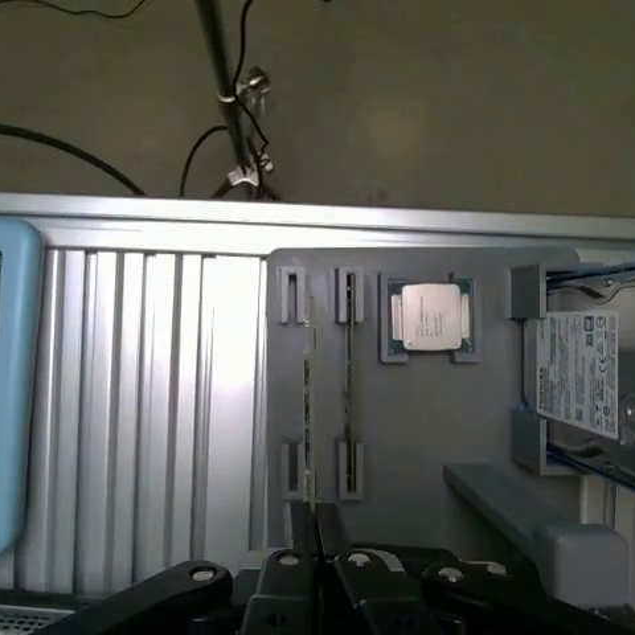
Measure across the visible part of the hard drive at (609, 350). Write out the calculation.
Physical size ≈ 10.5 cm
Edges: (609, 269), (609, 476)
Size in the image = 476 − 269 = 207 px
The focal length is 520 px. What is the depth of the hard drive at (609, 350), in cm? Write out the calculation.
Depth = focal length × physical size ÷ size in the image = 520 × 10.5 ÷ 207 = 26.4 cm
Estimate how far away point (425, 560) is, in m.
0.301
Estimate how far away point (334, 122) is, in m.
1.214
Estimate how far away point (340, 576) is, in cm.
10.2
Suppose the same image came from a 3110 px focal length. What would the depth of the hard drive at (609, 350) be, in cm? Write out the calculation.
Depth = focal length × physical size ÷ size in the image = 3110 × 10.5 ÷ 207 = 157.8 cm
